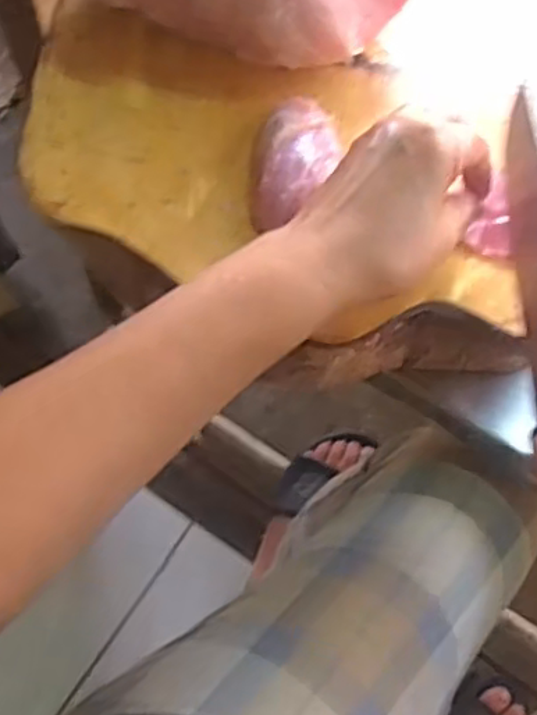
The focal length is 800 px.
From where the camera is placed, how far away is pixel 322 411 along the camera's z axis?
1.251m

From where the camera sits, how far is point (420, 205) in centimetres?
36.1

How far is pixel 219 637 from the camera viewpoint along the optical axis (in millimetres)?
497

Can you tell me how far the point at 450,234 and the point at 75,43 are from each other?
0.286 meters

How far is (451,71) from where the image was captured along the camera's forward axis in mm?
779

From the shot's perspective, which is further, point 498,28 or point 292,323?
point 498,28

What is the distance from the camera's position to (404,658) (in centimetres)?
48.3

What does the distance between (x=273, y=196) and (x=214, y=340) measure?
12.7cm

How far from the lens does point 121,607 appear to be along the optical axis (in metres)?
1.106

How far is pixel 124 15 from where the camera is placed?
1.674ft

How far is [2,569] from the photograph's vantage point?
0.324 metres

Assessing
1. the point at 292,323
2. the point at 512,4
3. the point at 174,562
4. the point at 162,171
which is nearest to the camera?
the point at 292,323

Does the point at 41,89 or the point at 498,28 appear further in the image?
the point at 498,28

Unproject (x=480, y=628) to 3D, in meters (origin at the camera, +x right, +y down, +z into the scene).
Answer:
(0.138, 0.171, 0.535)

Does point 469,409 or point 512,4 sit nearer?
point 469,409

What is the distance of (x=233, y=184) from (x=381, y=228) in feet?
0.463

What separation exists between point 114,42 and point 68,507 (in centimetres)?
31.2

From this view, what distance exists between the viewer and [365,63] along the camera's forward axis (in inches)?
19.91

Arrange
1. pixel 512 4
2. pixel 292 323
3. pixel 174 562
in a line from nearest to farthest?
pixel 292 323
pixel 512 4
pixel 174 562

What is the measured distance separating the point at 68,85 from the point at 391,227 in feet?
0.826

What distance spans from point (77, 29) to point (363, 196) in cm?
26.1

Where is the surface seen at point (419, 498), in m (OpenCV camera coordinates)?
(0.100, 0.090, 0.535)

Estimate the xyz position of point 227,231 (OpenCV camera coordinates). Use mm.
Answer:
(-23, -74, 458)
